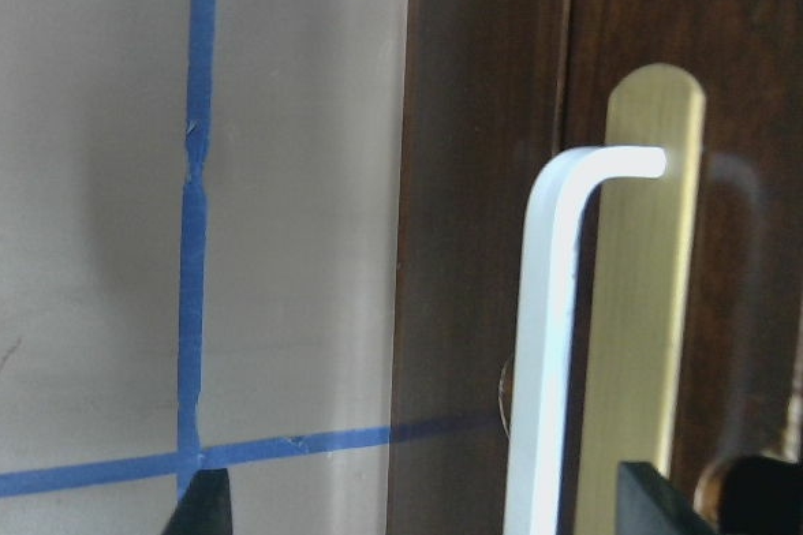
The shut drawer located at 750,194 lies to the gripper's right.
